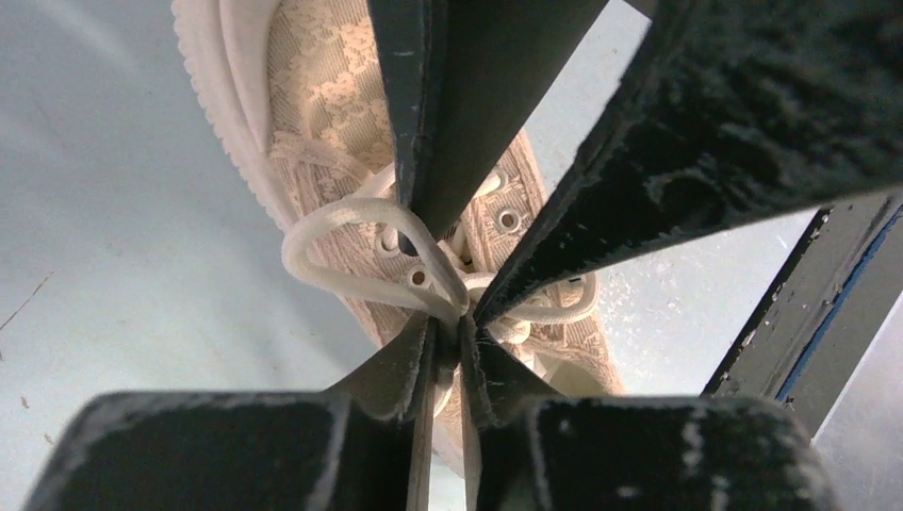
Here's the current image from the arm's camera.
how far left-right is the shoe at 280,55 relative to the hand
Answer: left: 1.8 in
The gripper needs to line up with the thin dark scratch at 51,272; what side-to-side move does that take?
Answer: left: 5.3 in
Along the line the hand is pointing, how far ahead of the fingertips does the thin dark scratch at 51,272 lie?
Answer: 0.5 in
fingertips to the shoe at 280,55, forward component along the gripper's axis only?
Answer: 1.7 in
